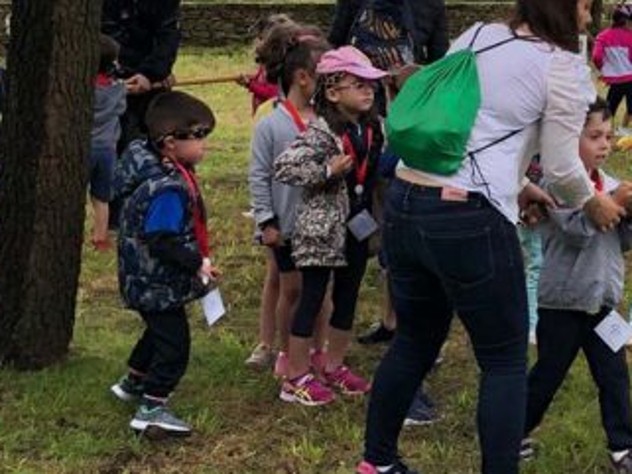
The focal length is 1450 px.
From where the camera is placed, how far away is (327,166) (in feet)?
18.3

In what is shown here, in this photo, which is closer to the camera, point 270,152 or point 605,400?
point 605,400

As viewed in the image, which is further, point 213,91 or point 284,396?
point 213,91

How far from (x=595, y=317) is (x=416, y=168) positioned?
0.99 m

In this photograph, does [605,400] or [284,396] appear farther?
[284,396]

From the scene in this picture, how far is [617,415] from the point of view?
493 cm

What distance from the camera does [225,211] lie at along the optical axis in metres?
10.4

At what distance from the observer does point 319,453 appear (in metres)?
5.33

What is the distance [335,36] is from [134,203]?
83.9 inches

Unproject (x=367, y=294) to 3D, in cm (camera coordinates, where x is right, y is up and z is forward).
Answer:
(28, -31, 792)

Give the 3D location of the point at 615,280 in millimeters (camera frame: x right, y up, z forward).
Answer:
(984, -149, 4758)

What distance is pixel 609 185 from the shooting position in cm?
502

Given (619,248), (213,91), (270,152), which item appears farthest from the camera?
(213,91)

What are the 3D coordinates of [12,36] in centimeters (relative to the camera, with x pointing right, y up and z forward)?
(-120, 82, 610)

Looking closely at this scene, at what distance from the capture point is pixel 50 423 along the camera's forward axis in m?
5.76

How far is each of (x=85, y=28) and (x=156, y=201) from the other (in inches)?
47.0

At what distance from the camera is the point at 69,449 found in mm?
5460

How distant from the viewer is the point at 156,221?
517 cm

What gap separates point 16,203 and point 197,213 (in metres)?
1.09

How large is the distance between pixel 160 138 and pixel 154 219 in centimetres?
28

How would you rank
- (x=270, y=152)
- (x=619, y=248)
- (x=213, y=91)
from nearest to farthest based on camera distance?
(x=619, y=248) < (x=270, y=152) < (x=213, y=91)

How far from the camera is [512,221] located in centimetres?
420

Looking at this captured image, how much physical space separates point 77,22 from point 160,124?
106 centimetres
